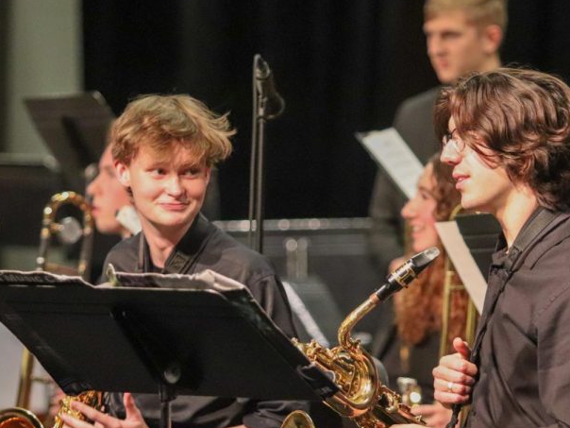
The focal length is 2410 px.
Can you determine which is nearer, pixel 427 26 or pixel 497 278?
pixel 497 278

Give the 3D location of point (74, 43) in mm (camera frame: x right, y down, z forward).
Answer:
(-1460, -1176, 16672)

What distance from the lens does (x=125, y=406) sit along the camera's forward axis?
5874 mm

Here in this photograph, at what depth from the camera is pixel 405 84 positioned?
13.8 metres

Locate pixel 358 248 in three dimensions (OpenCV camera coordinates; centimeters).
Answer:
(41, 20, 1349)

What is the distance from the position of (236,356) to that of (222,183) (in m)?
9.33

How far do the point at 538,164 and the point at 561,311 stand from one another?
426 millimetres

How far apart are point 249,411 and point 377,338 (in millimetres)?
2826

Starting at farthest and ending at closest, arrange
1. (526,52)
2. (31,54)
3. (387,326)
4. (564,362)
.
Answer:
(31,54) → (526,52) → (387,326) → (564,362)

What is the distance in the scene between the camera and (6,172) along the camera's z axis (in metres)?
13.5

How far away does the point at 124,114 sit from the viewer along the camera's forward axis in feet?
20.6

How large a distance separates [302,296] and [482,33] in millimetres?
1257

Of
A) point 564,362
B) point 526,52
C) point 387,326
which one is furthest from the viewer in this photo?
point 526,52

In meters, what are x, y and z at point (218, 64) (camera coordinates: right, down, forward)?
(-0.39, -0.87, 14.10)

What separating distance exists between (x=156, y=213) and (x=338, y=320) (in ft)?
11.6

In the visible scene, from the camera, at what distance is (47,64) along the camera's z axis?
16846 millimetres

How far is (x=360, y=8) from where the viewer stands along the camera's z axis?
13544 millimetres

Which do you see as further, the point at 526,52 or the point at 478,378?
the point at 526,52

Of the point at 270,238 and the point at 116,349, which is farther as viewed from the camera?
the point at 270,238

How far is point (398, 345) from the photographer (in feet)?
27.3

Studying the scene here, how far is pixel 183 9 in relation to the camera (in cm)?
1442

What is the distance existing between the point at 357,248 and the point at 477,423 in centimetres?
838

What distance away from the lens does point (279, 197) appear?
14.0 meters
